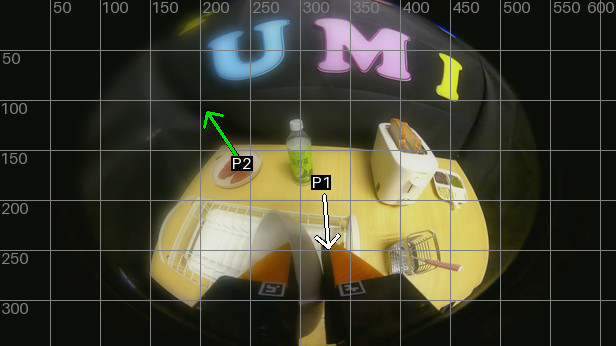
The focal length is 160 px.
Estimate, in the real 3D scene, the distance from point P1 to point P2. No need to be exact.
741 millimetres
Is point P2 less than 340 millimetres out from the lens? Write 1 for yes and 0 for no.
0
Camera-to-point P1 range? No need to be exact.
122 millimetres
